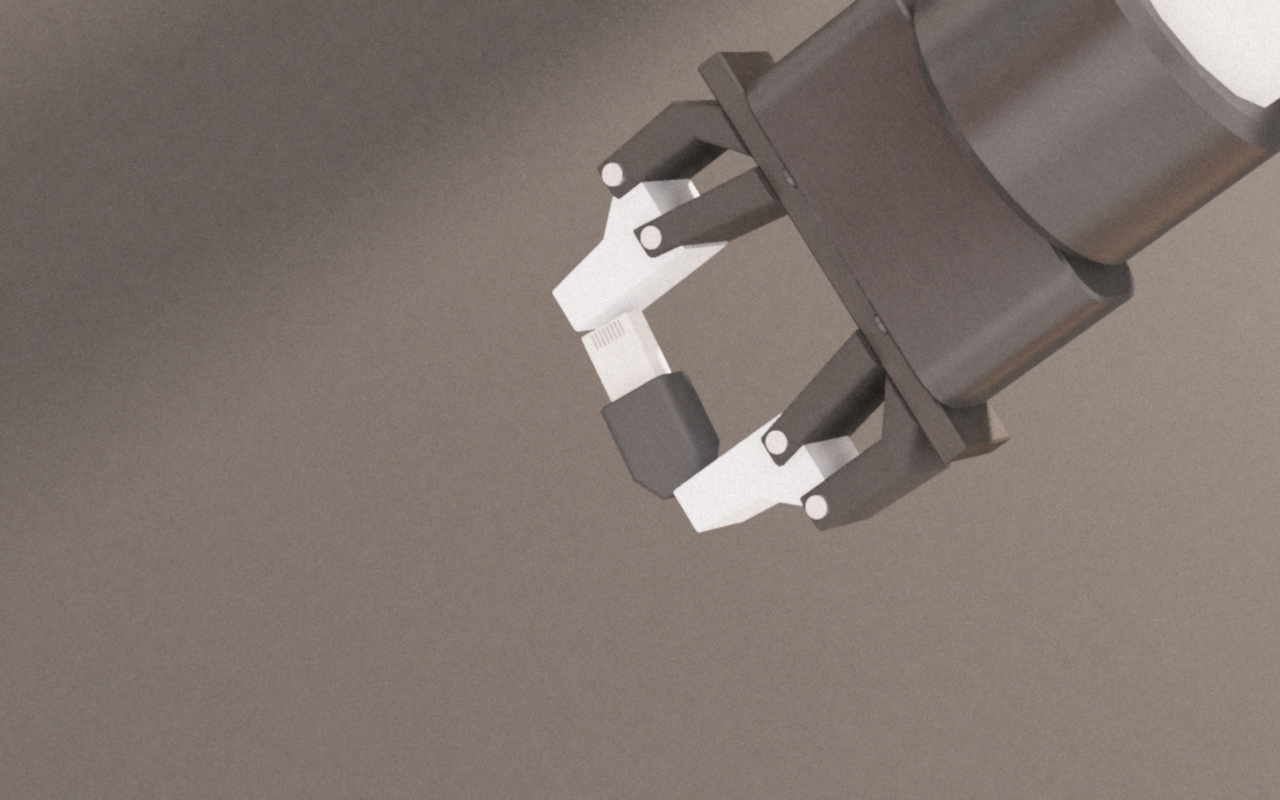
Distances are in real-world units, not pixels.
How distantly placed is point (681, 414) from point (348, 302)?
0.221 meters

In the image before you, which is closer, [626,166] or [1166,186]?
[1166,186]

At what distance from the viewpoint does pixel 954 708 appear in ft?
3.191

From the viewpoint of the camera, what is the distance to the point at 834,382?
2.535 feet

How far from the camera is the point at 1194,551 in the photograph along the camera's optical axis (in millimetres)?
984

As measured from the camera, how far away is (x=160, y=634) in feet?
3.206

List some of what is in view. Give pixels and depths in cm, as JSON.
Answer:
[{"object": "plug", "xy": [650, 407], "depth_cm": 80.0}]

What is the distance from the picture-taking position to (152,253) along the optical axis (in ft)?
3.298

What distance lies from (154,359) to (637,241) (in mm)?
238

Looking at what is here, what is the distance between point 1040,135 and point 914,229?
0.041 metres

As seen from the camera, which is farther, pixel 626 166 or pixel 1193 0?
pixel 626 166

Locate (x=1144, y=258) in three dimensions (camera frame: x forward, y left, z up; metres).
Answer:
(1.006, -0.127, 0.036)

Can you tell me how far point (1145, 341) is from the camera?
1.000m

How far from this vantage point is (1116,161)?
72.9cm

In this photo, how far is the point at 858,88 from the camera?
76.3 cm

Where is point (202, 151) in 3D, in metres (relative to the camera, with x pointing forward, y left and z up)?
(1.013, 0.111, 0.063)

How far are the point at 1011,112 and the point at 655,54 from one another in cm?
30.0

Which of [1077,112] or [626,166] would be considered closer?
[1077,112]
